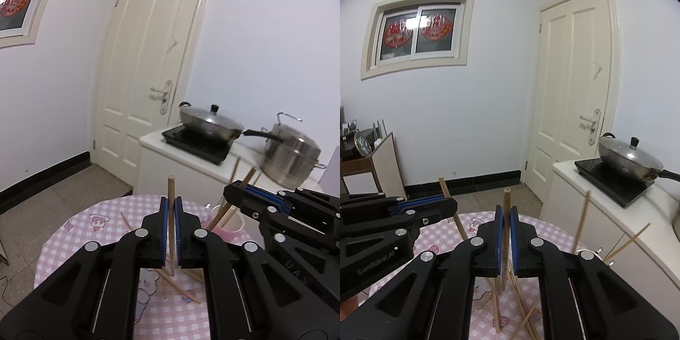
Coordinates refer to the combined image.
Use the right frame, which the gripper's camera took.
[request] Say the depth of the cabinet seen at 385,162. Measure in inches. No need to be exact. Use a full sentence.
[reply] The cabinet seen at 385,162 is at a depth of 37 inches.
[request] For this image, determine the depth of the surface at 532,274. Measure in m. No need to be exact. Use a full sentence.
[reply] Looking through the camera, the surface at 532,274 is about 0.07 meters away.
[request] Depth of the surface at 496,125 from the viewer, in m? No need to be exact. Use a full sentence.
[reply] The surface at 496,125 lies at roughly 1.58 meters from the camera.
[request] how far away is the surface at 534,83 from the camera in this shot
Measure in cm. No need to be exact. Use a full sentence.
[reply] The surface at 534,83 sits 144 centimeters from the camera.
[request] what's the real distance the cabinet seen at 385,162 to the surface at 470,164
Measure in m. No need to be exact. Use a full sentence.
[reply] The Euclidean distance from the cabinet seen at 385,162 to the surface at 470,164 measures 0.89 meters.
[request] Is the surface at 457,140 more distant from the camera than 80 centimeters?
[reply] yes
